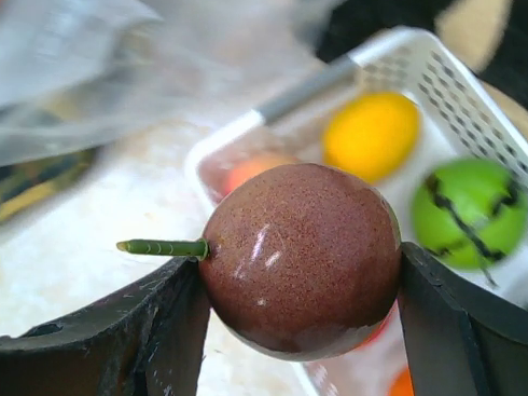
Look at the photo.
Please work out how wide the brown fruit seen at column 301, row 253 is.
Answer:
around 5.8cm
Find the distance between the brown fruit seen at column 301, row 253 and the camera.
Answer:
around 10.8cm
